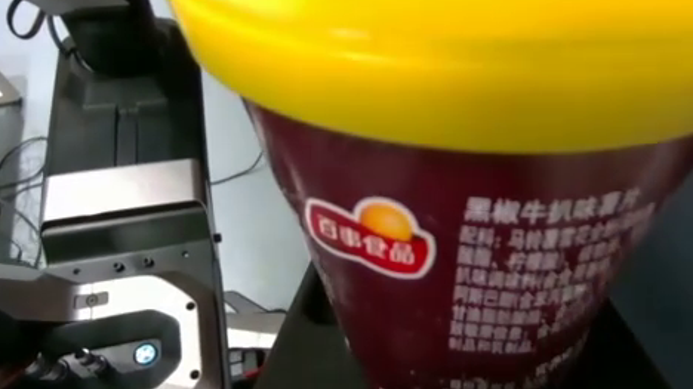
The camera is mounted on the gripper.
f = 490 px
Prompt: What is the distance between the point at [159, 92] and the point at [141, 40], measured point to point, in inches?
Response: Roughly 2.5 inches in a straight line.

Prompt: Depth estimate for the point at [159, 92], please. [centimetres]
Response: Maybe 58.4 centimetres.

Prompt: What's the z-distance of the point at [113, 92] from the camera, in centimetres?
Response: That's 58.9 centimetres.

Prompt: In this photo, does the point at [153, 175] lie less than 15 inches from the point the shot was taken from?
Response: nope

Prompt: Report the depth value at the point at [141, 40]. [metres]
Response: Somewhere near 0.583 metres.

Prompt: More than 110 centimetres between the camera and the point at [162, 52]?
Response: nope

